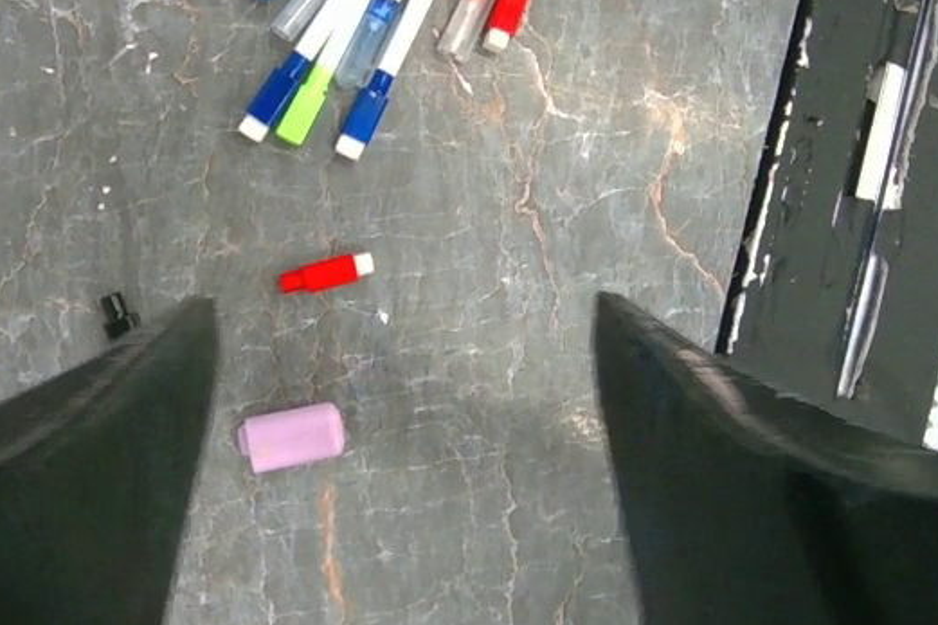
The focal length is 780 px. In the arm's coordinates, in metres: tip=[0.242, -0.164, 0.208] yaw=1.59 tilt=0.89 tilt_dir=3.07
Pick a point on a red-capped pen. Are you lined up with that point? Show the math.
Red-capped pen: at (508, 13)
Where the gripper would land if lowered straight down: (356, 261)
Error right in the image: about 0.068 m
Error up in the image: about 0.109 m
Image right, in the arm's axes = (cos(yaw), sin(yaw)) = (cos(1.59), sin(1.59)) = (-0.019, 1.000)
Image up, in the arm's axes = (-sin(yaw), cos(yaw)) = (-1.000, -0.019)
Move = error right * image right + error up * image up = 0.068 * (-0.019, 1.000) + 0.109 * (-1.000, -0.019) = (-0.110, 0.066) m
New position = tip + move = (0.242, -0.164) + (-0.110, 0.066) = (0.132, -0.098) m
Distance to move = sqrt((-0.110)^2 + 0.066^2) = 0.128 m
Lined up (within 0.02 m)? 0.128 >= 0.02, so no
